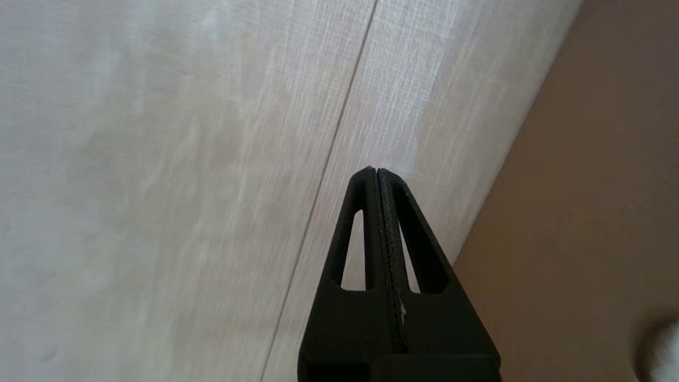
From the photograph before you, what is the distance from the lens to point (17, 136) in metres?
0.16

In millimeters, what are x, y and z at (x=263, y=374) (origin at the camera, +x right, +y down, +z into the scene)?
(-50, 120, 238)

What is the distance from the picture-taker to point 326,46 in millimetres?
173

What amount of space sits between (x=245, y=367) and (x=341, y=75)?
0.19 meters

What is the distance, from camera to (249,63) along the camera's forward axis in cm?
17.0

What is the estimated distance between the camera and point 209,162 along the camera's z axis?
181 mm

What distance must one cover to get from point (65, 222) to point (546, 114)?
251 mm

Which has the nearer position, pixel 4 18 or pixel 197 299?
pixel 4 18

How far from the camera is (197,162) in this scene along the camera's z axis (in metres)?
0.18

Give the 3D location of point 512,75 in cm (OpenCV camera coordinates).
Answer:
(9.2, -6.1, 19.4)

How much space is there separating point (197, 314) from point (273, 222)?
73 mm

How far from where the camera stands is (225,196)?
0.618 feet

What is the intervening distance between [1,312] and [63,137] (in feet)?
0.34

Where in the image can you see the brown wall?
(605, 214)

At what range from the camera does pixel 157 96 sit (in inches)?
6.59

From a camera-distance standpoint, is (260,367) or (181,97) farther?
(260,367)

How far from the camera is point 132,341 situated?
21.1 cm
